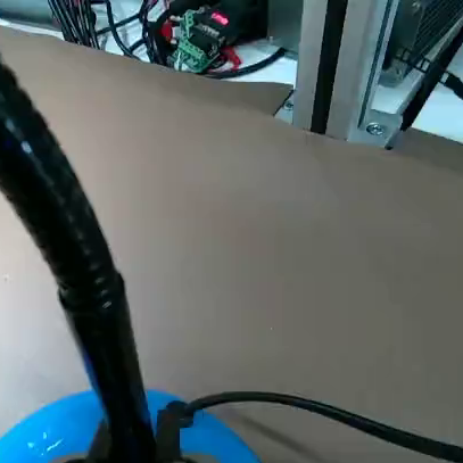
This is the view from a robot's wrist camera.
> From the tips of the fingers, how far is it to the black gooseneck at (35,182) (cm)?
11.8
